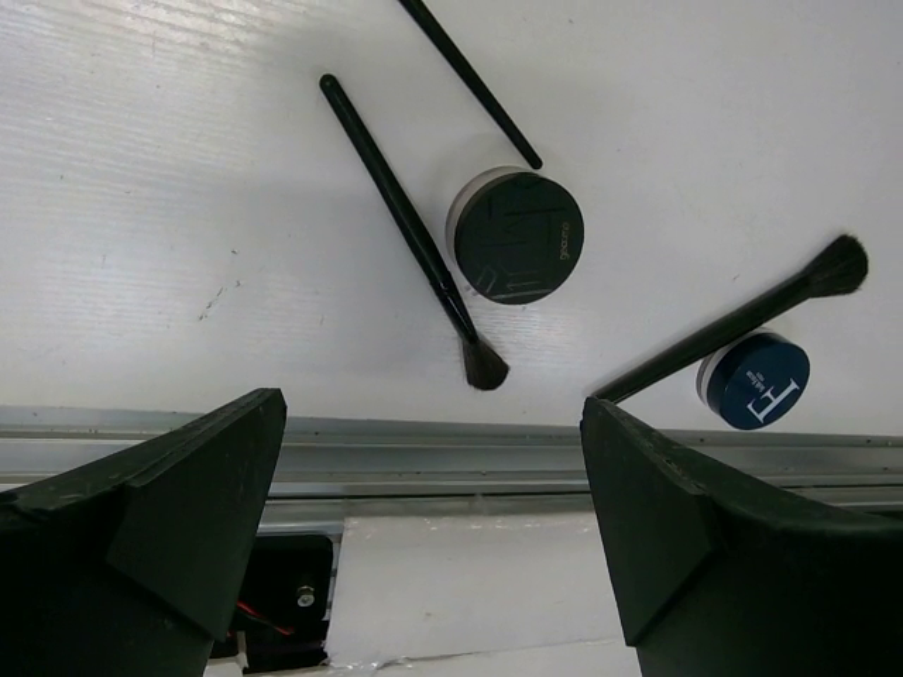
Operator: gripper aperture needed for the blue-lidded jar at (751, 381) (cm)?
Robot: I'd estimate 6 cm.
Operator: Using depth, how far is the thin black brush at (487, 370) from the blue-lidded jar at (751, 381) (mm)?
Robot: Roughly 168 mm in a straight line.
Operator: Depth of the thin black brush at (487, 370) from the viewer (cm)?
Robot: I'd say 31 cm.
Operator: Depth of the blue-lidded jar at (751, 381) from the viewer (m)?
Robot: The depth is 0.34 m.
